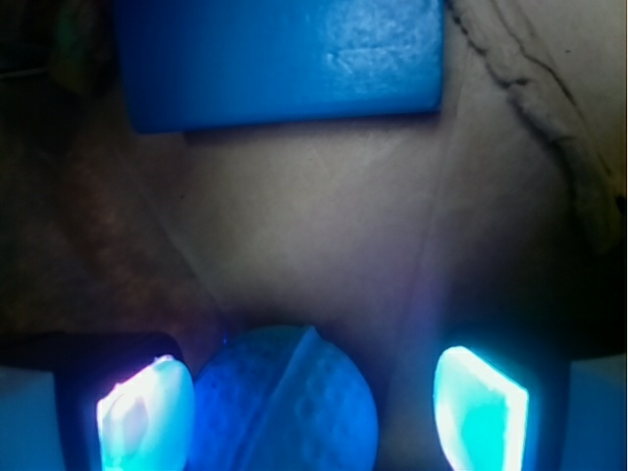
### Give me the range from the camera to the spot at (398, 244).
6.8 cm

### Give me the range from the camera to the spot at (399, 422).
7.7 cm

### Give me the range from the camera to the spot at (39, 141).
7.8 cm

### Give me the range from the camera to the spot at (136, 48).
6.1 cm

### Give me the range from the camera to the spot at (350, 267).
7.3 cm

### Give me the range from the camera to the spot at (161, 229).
8.8 cm

